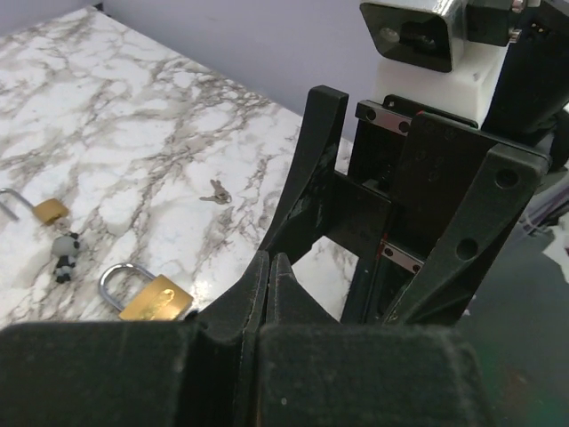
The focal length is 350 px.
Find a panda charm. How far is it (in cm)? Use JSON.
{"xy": [66, 246], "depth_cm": 39.0}
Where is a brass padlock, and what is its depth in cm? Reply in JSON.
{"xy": [163, 302], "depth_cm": 39.3}
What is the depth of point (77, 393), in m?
0.030
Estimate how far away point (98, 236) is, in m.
0.432
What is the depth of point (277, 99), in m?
0.764
